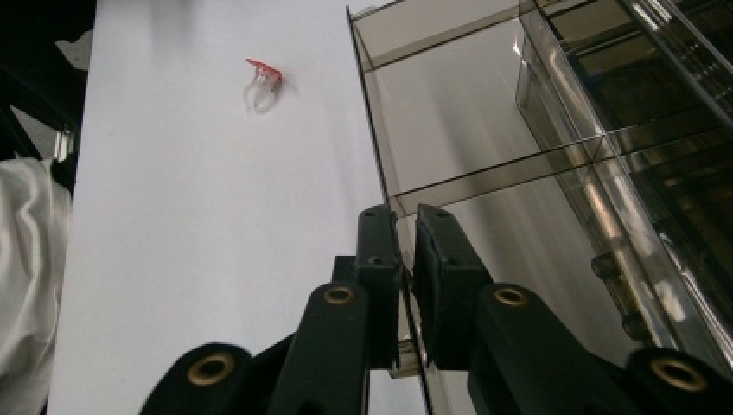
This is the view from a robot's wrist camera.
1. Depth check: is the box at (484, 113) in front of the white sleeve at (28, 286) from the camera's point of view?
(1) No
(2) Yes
2
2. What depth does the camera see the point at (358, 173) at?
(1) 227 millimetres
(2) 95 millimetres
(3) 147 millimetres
1
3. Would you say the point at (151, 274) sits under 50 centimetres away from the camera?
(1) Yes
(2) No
1
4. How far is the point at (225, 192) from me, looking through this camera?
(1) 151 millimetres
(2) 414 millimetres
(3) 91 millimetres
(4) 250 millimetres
4
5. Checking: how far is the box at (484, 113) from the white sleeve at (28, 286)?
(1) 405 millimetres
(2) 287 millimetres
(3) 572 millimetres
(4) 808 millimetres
1
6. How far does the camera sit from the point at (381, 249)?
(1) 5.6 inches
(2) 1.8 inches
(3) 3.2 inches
3
